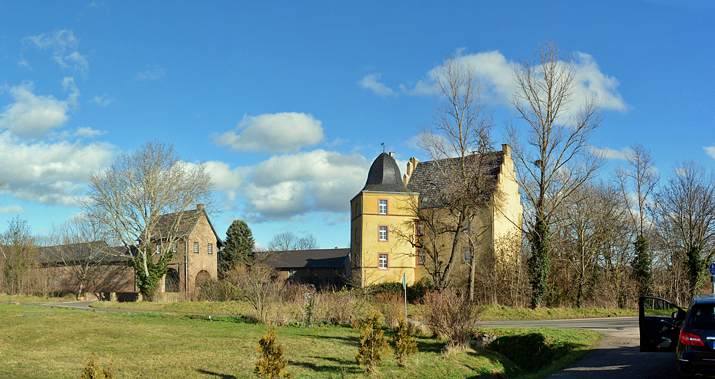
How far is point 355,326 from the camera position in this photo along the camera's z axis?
21.6 m

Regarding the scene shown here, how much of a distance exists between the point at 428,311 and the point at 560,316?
1256cm

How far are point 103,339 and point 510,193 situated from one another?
3458cm

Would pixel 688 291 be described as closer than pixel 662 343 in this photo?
No

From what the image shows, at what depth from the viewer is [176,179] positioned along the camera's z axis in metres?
41.5

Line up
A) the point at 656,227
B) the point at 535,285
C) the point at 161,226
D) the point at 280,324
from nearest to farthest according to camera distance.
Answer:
the point at 280,324
the point at 535,285
the point at 656,227
the point at 161,226

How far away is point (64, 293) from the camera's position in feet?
166

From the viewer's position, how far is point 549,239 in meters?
30.3

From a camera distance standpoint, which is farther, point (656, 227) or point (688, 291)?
point (656, 227)

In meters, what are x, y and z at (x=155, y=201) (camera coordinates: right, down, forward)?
(-16.70, 0.96, 40.88)

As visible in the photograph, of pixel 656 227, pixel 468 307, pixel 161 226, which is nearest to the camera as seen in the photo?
pixel 468 307

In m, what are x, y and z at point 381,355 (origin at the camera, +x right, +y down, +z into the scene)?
(0.59, 4.04, 12.02)

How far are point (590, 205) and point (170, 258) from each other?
34.4m

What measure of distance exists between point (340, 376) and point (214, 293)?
28.3 meters

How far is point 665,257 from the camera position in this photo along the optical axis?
35.8 metres

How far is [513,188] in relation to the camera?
43.0m

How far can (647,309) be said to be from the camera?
96.5 ft

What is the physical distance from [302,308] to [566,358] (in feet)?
45.3

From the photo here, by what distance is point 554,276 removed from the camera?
108 feet

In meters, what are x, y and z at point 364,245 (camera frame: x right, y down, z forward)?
(0.63, 4.77, 41.84)

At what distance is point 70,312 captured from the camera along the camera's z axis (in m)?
26.8

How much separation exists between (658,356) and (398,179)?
33720 millimetres

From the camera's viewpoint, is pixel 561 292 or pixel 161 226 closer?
pixel 561 292
